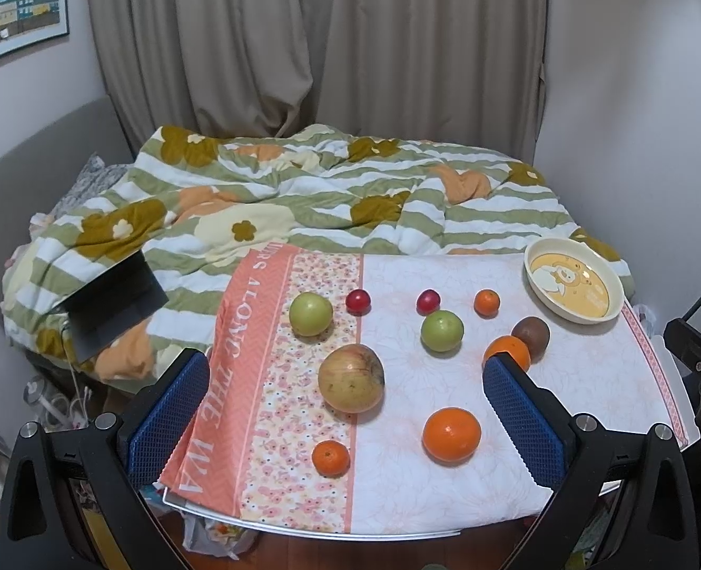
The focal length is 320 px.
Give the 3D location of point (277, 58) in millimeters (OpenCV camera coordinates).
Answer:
(-303, -930, 1079)

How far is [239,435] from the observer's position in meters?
0.311

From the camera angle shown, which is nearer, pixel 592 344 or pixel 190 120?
pixel 592 344

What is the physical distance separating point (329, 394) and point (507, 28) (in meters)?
1.618

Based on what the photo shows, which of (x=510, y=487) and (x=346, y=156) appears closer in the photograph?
(x=510, y=487)

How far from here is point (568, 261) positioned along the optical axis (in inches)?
19.67

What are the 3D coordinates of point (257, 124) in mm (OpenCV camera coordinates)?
(-431, -731, 1319)

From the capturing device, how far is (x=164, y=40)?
37.74 inches

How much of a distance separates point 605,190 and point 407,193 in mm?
759

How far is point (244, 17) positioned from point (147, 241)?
979 millimetres

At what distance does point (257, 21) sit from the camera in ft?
3.127

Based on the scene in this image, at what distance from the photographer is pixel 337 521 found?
0.249 meters

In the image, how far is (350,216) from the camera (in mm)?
896

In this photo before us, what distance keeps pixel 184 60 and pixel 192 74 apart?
8.3 centimetres

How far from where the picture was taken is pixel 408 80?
49.83 inches

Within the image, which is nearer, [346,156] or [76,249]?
[76,249]

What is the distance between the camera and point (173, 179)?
97.2 centimetres

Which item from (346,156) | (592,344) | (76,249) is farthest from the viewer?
(346,156)

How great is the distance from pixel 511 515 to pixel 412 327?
0.886 feet

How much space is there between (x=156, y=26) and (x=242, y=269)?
1385mm

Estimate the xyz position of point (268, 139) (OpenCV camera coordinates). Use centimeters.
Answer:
(-36.5, -63.6, 129.9)

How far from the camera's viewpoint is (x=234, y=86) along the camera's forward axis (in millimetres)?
1156

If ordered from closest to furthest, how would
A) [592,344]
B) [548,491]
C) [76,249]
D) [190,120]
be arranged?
[548,491], [592,344], [76,249], [190,120]
